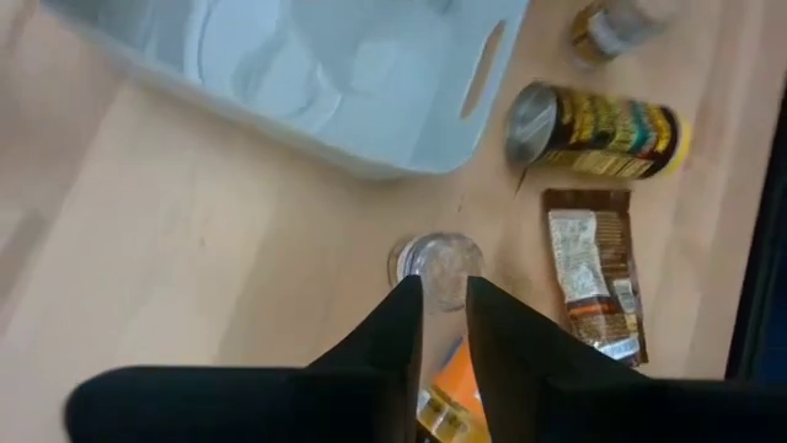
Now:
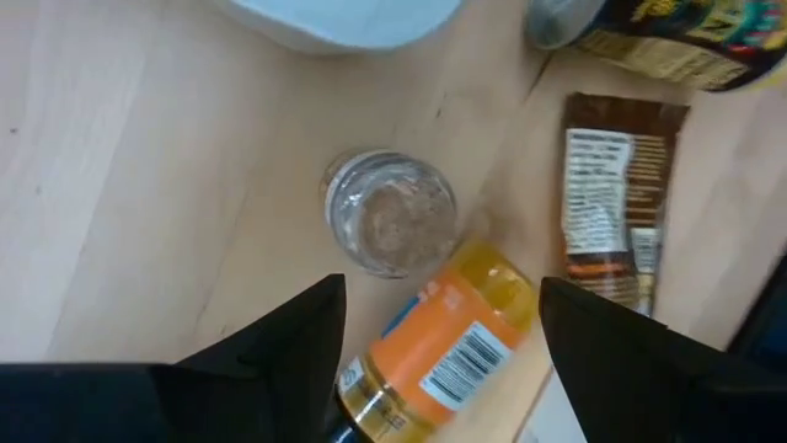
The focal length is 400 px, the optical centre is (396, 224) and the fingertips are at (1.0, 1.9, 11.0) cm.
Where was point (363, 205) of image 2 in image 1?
[427, 263]
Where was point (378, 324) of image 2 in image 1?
[436, 362]
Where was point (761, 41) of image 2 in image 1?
[653, 147]
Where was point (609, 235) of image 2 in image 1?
[594, 284]
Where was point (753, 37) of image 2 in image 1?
[647, 146]
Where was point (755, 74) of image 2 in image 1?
[661, 164]
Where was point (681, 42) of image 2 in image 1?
[605, 152]
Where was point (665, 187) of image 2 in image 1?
[629, 248]
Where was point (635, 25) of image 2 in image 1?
[572, 145]
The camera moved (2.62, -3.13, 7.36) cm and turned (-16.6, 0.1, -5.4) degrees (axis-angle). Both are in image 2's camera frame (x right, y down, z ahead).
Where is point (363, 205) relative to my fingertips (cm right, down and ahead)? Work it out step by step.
Match in image 1: (427, 263)
Lens distortion: small
Corrected for the turn = (427, 263) rotated by (16.6, -0.1, 5.4) degrees = (428, 149)
Disparity in x = 428 - 363 = 65 px
Pixels from centre = 428 - 396 = 32 px
Depth = (focal length * move right - pixels from centre * move ahead) / disparity = (400 * 2.62 - 32 * 7.36) / 65 = (1048 - 235.52) / 65 = 812.48 / 65 = 12.5 cm
Right of the camera = (x - centre x) * depth / focal length = (363 - 396) * 12.5 / 400 = -1.0 cm
Down from the camera = (y - centre y) * depth / focal length = (205 - 224) * 12.5 / 400 = -0.6 cm
Offset = (right, down, depth) - fingertips = (-1.0, -0.6, 12.5) - (1.0, 1.9, 11.0) = (-2.0, -2.5, 1.5) cm
Would closing now pinch that exact spot? no
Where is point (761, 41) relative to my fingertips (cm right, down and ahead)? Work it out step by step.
Match in image 1: (653, 147)
Lens distortion: small
Corrected for the turn = (653, 147) rotated by (16.6, -0.1, 5.4) degrees = (689, 45)
Disparity in x = 689 - 761 = -72 px
Pixels from centre = 689 - 396 = 293 px
Depth = (focal length * move right - pixels from centre * move ahead) / disparity = (400 * 2.62 - 293 * 7.36) / (-72) = (1048 - 2156.48) / (-72) = -1108.48 / (-72) = 15.4 cm
Right of the camera: about 14.2 cm
Down from the camera: about -7.2 cm
Offset = (right, down, depth) - fingertips = (14.2, -7.2, 15.4) - (1.0, 1.9, 11.0) = (13.2, -9.1, 4.4) cm
Would closing now pinch that exact spot? no
